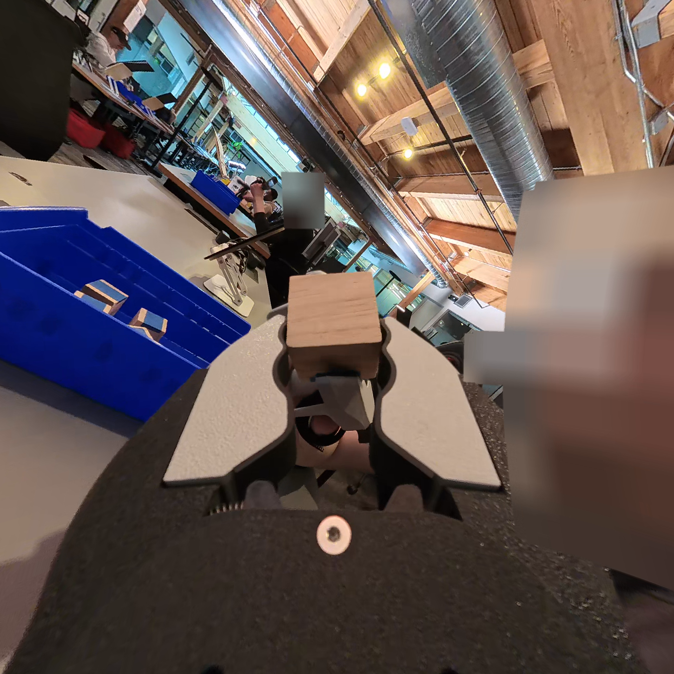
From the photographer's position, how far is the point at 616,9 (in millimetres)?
1543

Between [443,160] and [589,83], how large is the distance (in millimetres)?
3020

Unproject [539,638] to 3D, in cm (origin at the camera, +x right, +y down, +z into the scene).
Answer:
(2.8, 4.2, 3.9)

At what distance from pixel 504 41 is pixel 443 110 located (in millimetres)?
1391

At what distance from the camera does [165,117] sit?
15.380 feet

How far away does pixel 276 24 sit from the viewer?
4.535m

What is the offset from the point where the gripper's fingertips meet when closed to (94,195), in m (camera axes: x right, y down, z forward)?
(-0.686, -0.393, 0.658)

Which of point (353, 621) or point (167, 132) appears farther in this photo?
point (167, 132)

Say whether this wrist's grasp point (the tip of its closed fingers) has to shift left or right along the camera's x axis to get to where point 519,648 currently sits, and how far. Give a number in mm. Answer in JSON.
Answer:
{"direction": "right", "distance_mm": 26}

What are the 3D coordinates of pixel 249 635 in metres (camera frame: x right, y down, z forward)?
(-0.012, 0.041, 0.039)

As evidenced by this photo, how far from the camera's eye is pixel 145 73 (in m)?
4.785

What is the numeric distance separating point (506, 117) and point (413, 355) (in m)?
2.921

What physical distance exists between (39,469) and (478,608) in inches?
12.72

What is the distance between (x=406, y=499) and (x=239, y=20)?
6.502 metres

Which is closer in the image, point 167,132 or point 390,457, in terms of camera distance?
point 390,457

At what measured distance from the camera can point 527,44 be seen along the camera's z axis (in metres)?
2.350

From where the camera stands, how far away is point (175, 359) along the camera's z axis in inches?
11.50

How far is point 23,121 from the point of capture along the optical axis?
3.131ft

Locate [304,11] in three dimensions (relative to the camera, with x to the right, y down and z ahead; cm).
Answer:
(-46.5, -461.1, 400.9)

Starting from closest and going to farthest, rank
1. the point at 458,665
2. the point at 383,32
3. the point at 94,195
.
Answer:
the point at 458,665 < the point at 94,195 < the point at 383,32

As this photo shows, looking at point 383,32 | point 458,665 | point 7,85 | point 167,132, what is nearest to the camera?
point 458,665

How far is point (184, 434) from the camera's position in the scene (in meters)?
0.071

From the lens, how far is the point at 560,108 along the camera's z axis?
8.407 ft

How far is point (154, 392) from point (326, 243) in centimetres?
186.5

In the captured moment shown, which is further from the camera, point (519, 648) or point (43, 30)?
point (43, 30)

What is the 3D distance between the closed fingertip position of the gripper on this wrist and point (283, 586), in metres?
0.111

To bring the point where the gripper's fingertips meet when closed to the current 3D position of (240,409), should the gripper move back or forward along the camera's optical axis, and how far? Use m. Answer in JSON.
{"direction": "back", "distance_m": 0.066}
